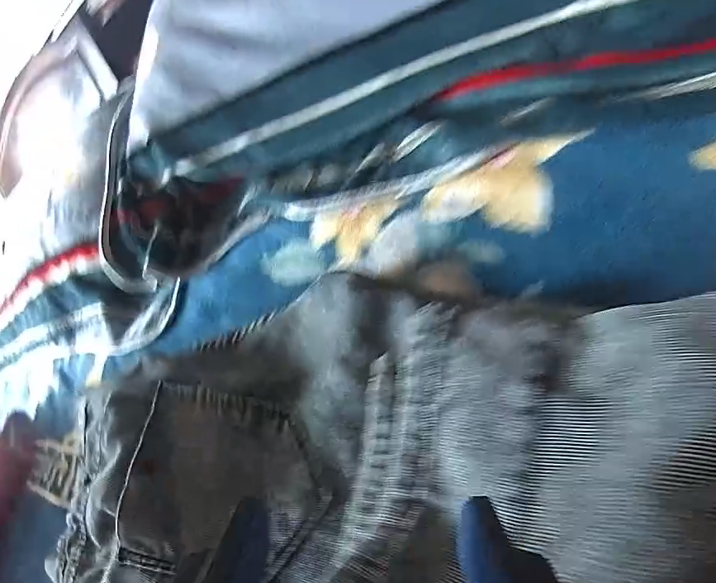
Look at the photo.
(1) If I'm looking through this camera, how far away is the spot at (427,217)?
Solution: About 29.8 cm.
(2) Checking: how far is the spot at (135,226) from my camera right now?
Solution: Maybe 46.3 cm.
(3) camera to the spot at (176,395) longer than camera to the spot at (510,491)? Yes or no?
Solution: yes
(4) How much extra depth does the spot at (247,175) have over the spot at (504,62)?
Solution: It's 14.2 cm farther away.
(5) How far does the camera sit from the spot at (317,14)?
Solution: Roughly 36.3 cm.
(6) Let me check the distance from the spot at (247,175) to the spot at (504,62).
Solution: Best guess: 24.0 cm.
